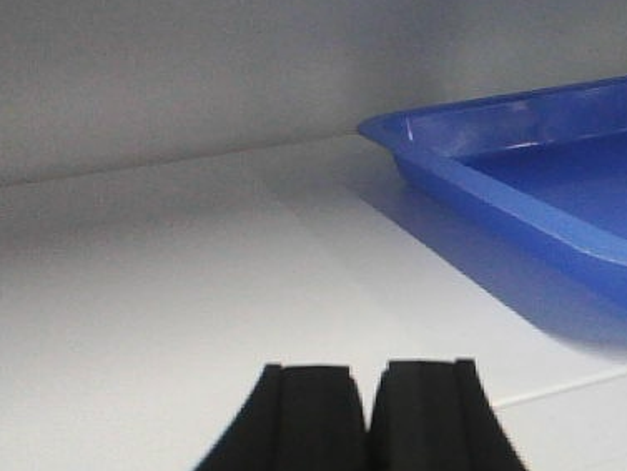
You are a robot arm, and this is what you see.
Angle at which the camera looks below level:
19 deg
